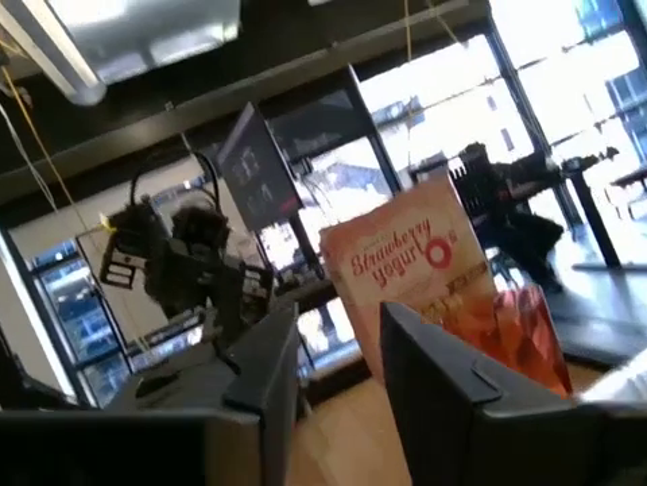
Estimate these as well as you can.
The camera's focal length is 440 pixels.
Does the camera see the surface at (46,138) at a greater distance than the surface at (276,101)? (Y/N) N
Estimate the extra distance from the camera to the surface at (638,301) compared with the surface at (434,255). 6.6 feet
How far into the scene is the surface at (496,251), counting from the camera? 12.3 feet
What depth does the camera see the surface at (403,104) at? 13.1 feet
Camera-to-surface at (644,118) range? 14.2 feet
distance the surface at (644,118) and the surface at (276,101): 11.6 feet
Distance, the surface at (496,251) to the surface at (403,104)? 5.0 feet
